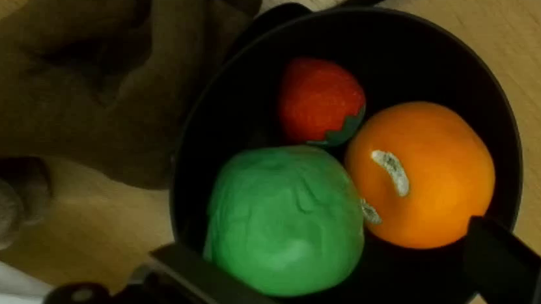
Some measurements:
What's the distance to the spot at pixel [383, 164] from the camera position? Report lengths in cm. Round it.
22 centimeters
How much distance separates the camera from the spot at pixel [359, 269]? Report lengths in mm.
290 millimeters
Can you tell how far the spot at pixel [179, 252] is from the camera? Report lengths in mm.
120 millimeters
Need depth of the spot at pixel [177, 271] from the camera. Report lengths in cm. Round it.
11 centimeters
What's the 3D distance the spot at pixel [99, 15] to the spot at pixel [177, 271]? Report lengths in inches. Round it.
6 inches
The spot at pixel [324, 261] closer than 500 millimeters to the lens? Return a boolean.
True
